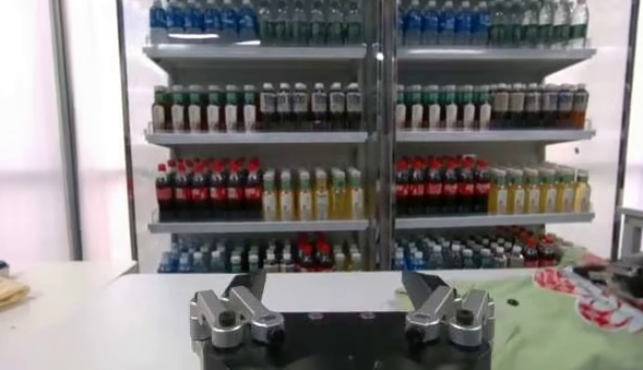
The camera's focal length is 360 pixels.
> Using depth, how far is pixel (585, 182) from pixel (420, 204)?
0.72 m
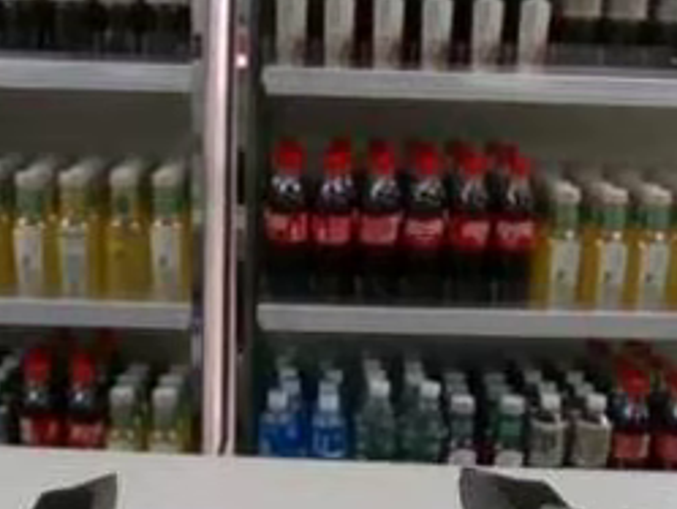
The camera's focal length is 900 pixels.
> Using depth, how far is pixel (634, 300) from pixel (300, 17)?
0.67 m
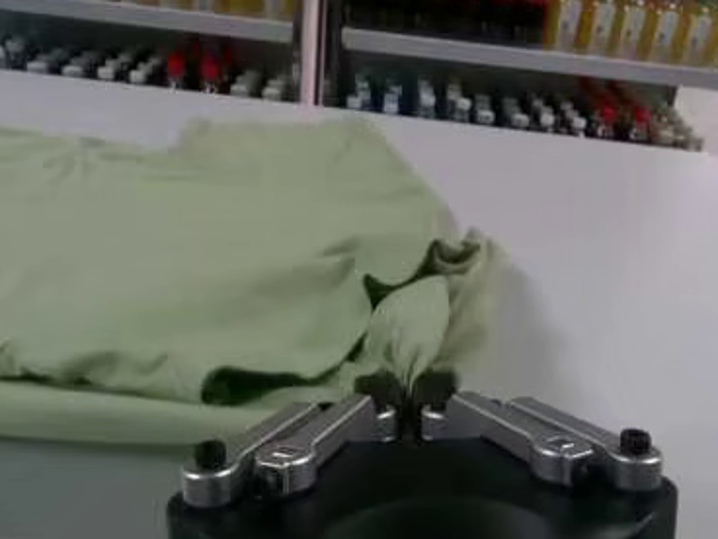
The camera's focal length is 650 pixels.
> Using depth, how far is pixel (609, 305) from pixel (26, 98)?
0.53 m
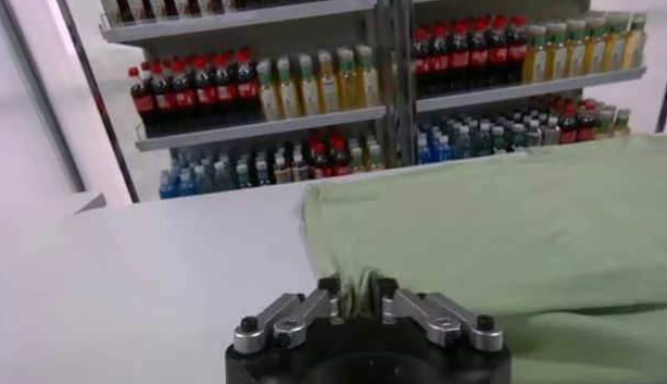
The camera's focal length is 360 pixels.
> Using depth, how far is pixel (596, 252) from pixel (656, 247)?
0.05 m
